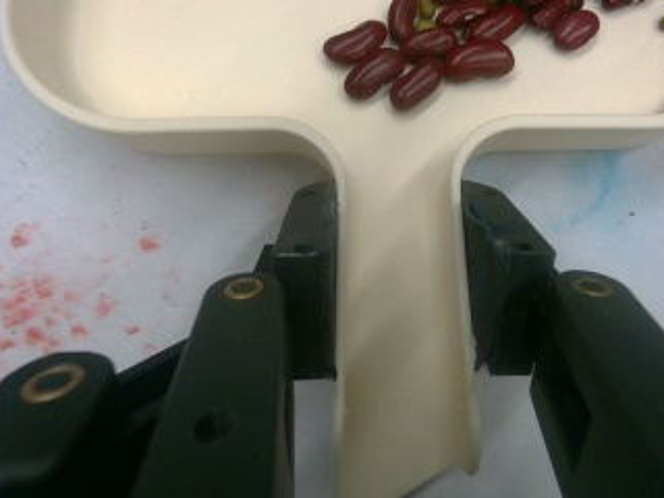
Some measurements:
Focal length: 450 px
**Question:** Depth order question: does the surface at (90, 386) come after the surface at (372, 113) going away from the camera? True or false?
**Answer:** false

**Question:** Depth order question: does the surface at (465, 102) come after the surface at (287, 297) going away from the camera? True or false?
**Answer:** true

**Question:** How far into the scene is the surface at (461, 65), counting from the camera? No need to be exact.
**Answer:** approximately 0.10 meters

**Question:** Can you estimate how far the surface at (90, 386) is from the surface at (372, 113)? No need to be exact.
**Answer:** approximately 0.08 meters

